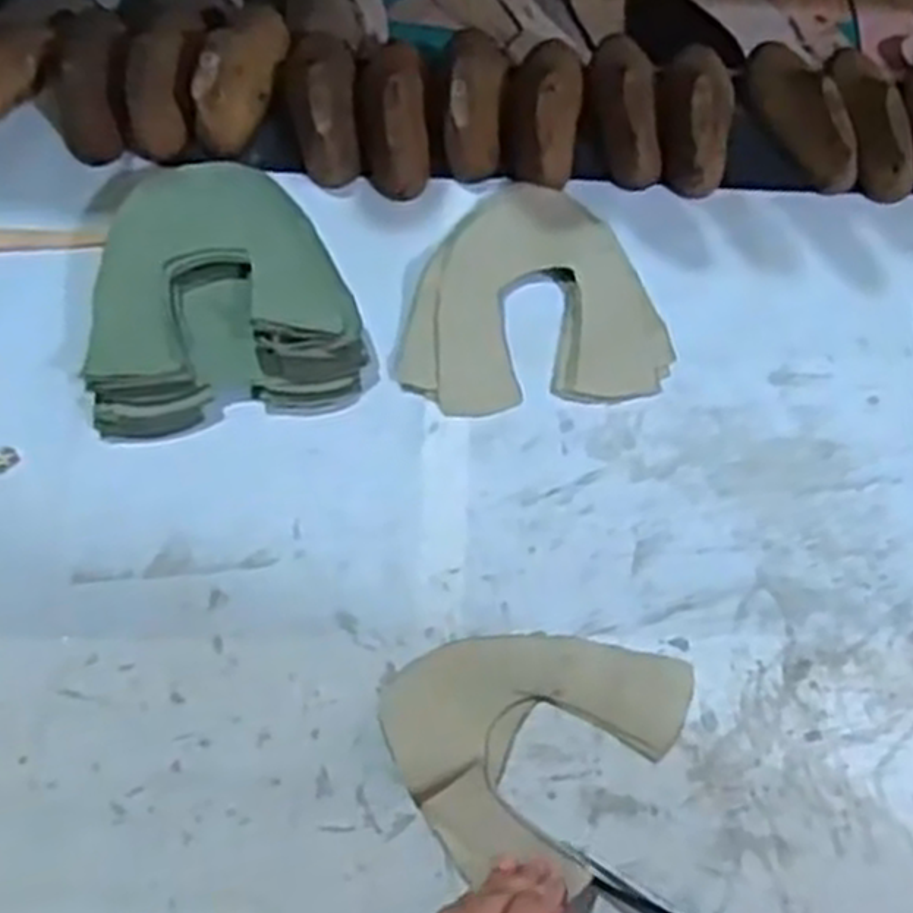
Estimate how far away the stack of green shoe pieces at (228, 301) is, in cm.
72.2
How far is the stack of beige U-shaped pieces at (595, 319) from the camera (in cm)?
75.4
